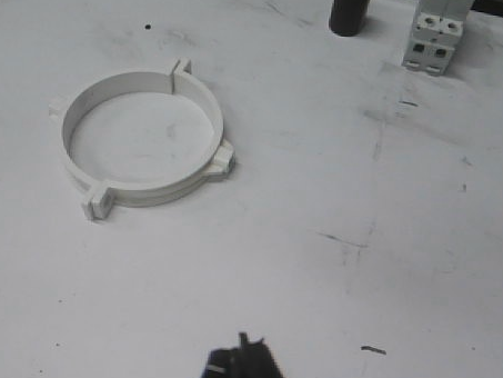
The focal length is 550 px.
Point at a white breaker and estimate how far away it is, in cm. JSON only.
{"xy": [443, 7], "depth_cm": 42.6}
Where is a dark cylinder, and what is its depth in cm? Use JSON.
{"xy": [350, 5], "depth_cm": 45.6}
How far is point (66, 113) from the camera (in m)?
0.41
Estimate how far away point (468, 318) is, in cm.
35.4
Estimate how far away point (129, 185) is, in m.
0.38
